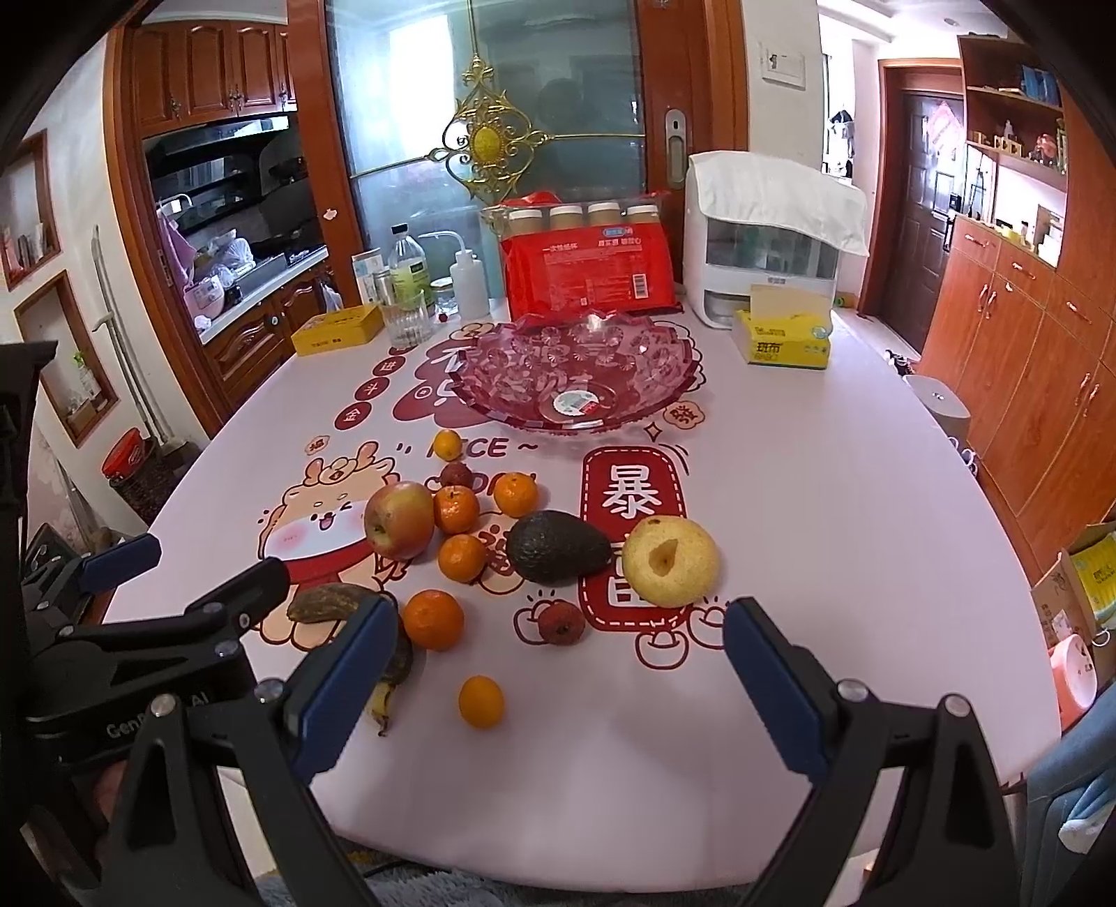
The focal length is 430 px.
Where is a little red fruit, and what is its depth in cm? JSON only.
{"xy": [559, 621], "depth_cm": 28.1}
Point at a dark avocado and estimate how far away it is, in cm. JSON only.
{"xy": [552, 546], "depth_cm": 30.9}
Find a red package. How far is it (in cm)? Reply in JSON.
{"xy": [602, 268], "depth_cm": 62.2}
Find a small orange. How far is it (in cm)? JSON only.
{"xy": [432, 615], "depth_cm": 28.3}
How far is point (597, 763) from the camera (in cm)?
23.2
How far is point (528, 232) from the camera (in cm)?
59.0
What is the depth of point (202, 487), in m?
0.46
